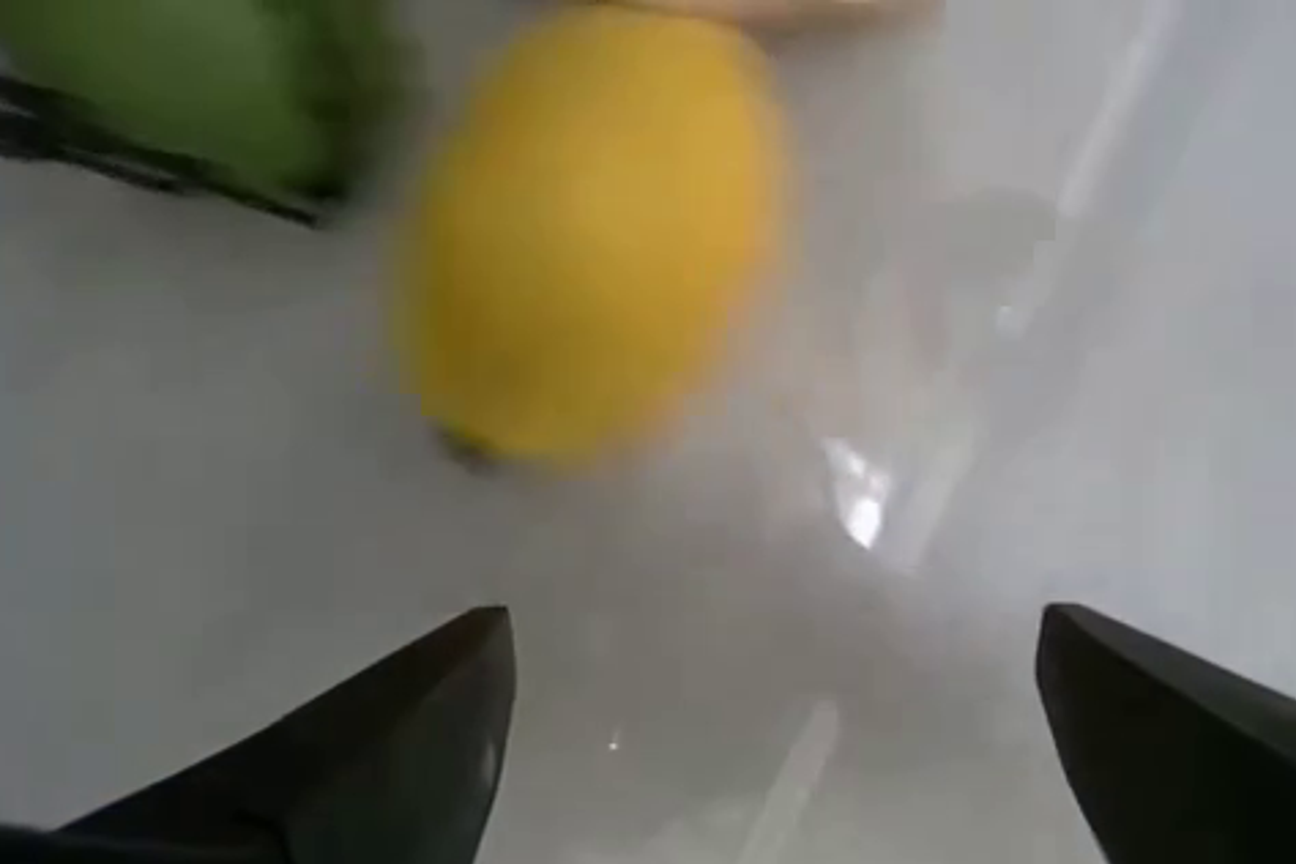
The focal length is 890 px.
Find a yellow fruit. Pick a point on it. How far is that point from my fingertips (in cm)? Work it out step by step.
Where the fingertips would meet: pixel (780, 647), depth: about 10.9 cm
Yellow fruit: pixel (589, 231), depth: about 11.4 cm
Ahead = object depth - fingertip depth = 11.4 - 10.9 = 0.5 cm
Right of the fingertips: about -2.4 cm
Down from the fingertips: about -5.3 cm
Total distance = sqrt(ahead^2 + right^2 + down^2) = sqrt(0.5^2 + (-2.4)^2 + (-5.3)^2) = 5.8 cm
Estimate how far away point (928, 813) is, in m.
0.159
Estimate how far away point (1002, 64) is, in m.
0.164
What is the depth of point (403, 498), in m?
0.156
